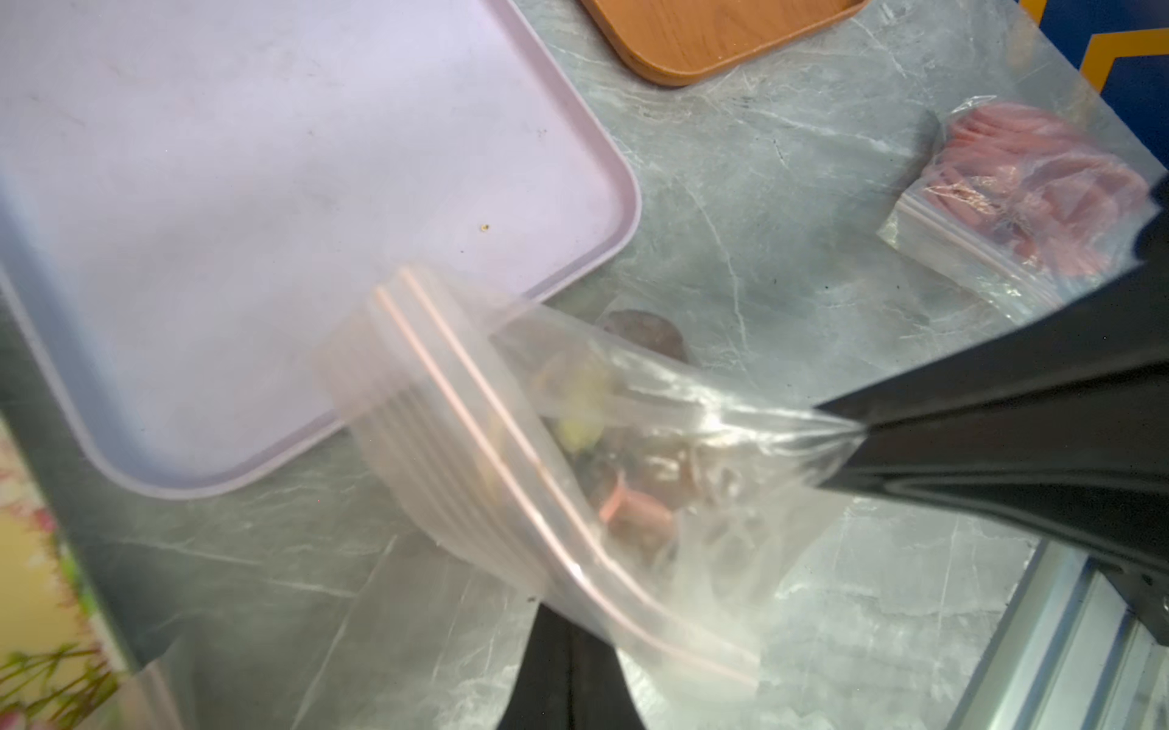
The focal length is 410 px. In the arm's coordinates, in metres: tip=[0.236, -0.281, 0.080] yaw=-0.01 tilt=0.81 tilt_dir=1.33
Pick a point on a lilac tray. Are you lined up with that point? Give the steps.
Lilac tray: at (245, 150)
Where the gripper would land if lowered vertically: (532, 555)
Offset right in the picture ≈ -0.122 m
Offset up in the picture ≈ 0.146 m
Picture right, in the arm's axes = (cos(yaw), sin(yaw)) = (cos(-0.01), sin(-0.01)) = (1.000, -0.010)
Picture up, in the arm's axes = (-sin(yaw), cos(yaw)) = (0.010, 1.000)
Move = offset right × picture right + offset up × picture up = -0.122 × (1.000, -0.010) + 0.146 × (0.010, 1.000) = (-0.121, 0.147) m
Goal = tip + move = (0.236, -0.281) + (-0.121, 0.147) = (0.115, -0.134) m
Length of the move = √((-0.121)² + 0.147²) = 0.190 m
Lined up (within 0.02 m)? 0.190 ≥ 0.02, so no
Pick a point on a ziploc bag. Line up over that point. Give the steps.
Ziploc bag: at (1020, 206)
Where the gripper would land if lowered vertically: (532, 555)
Offset right in the picture ≈ 0.252 m
Offset up in the picture ≈ 0.159 m
Picture right, in the arm's axes = (cos(yaw), sin(yaw)) = (cos(-0.01), sin(-0.01)) = (1.000, -0.010)
Picture up, in the arm's axes = (-sin(yaw), cos(yaw)) = (0.010, 1.000)
Move = offset right × picture right + offset up × picture up = 0.252 × (1.000, -0.010) + 0.159 × (0.010, 1.000) = (0.254, 0.156) m
Goal = tip + move = (0.236, -0.281) + (0.254, 0.156) = (0.490, -0.125) m
Length of the move = √(0.254² + 0.156²) = 0.298 m
Already lined up (within 0.02 m)? 0.298 ≥ 0.02, so no
